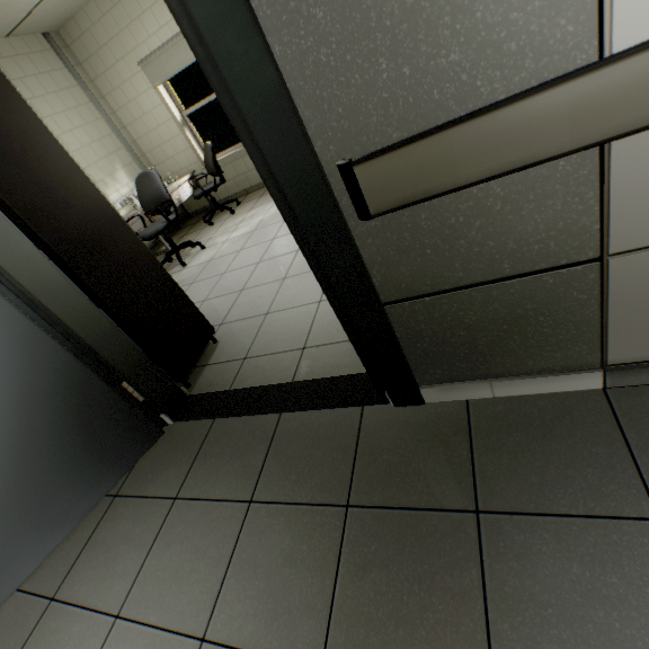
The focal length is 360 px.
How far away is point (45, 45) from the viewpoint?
17.2 ft

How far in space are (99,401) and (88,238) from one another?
0.97 m

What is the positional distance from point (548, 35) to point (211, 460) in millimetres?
2178

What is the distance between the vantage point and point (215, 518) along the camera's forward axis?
68.1 inches

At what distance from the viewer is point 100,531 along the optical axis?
1990 millimetres

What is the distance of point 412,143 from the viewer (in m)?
0.93

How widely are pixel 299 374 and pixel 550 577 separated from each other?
4.89ft

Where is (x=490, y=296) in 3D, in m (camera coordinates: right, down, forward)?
(0.58, -0.10, 1.26)

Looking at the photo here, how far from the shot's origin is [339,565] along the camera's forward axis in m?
1.35

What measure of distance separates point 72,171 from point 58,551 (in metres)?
2.17

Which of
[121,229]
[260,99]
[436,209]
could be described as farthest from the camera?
[121,229]

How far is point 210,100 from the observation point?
580 cm

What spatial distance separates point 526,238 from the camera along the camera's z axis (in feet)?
3.59

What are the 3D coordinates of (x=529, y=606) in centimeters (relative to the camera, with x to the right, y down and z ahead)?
(59, 81, 106)

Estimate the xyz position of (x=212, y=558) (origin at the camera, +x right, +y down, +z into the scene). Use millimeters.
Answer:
(-490, 1018, 1589)

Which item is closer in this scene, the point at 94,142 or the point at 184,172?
the point at 94,142

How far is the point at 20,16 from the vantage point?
4445 mm

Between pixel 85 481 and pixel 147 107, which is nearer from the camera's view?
pixel 85 481

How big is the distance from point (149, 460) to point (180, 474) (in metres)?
0.35

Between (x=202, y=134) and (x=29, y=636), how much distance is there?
6.62 m

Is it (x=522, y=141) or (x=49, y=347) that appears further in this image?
(x=49, y=347)

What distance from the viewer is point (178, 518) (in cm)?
182

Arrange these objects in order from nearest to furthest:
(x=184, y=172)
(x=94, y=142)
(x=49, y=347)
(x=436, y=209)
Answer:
(x=436, y=209) → (x=49, y=347) → (x=94, y=142) → (x=184, y=172)
